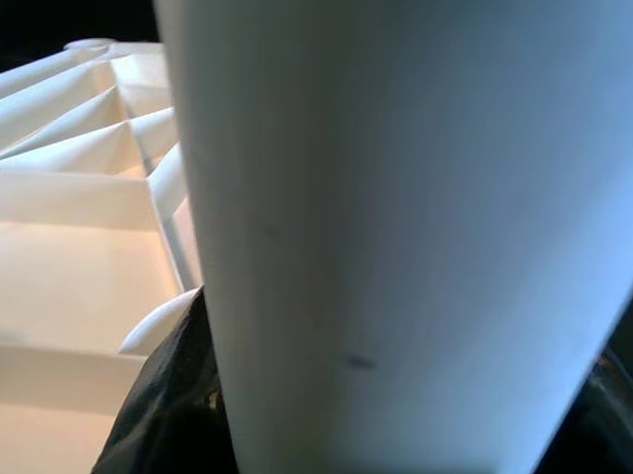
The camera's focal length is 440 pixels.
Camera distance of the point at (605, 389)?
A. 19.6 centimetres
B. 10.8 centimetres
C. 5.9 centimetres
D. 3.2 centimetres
C
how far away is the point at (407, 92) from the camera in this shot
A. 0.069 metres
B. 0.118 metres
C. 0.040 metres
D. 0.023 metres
C
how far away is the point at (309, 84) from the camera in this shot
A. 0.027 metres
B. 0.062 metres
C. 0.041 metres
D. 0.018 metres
C
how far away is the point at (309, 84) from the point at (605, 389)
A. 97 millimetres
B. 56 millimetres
B
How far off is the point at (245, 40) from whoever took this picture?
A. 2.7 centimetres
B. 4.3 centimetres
B
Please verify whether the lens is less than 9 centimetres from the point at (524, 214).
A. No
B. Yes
B
